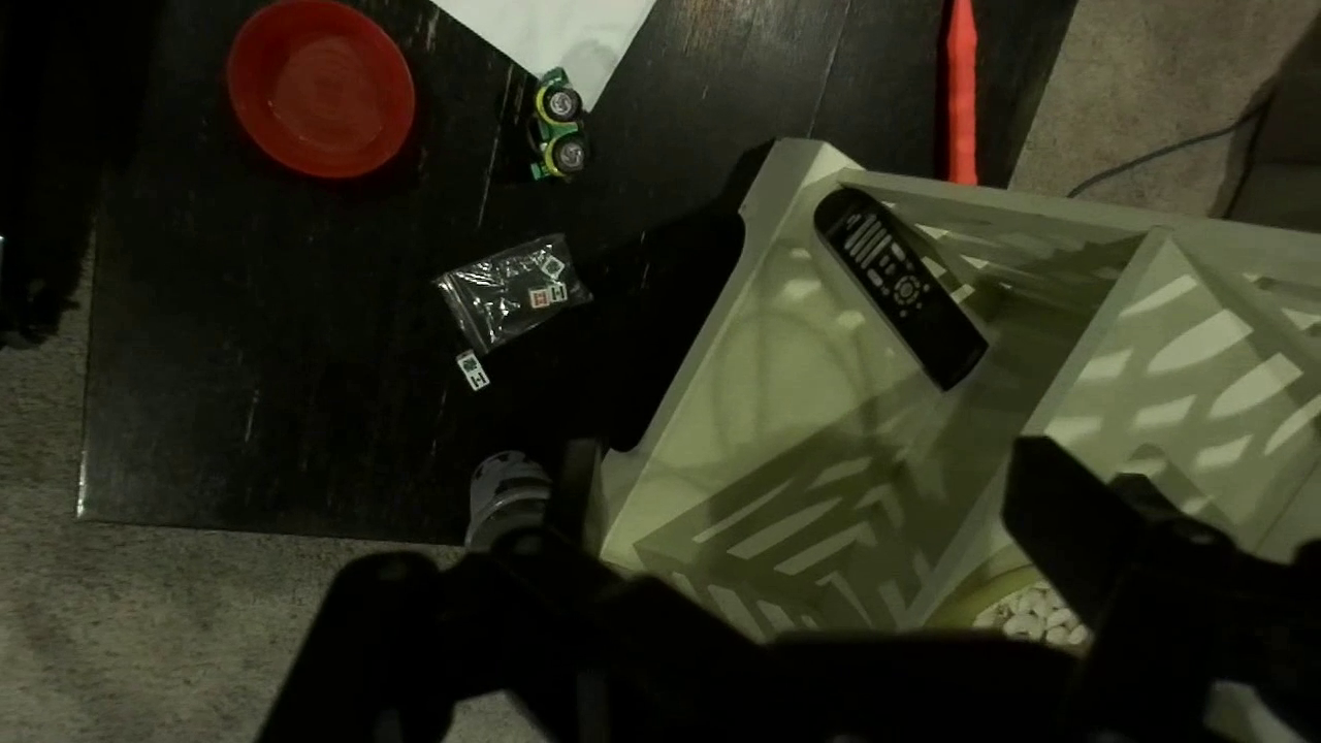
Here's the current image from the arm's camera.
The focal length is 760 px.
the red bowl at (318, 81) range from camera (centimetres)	58
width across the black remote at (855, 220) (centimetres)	6
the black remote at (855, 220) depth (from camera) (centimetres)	65
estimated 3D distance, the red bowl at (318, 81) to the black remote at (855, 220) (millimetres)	444
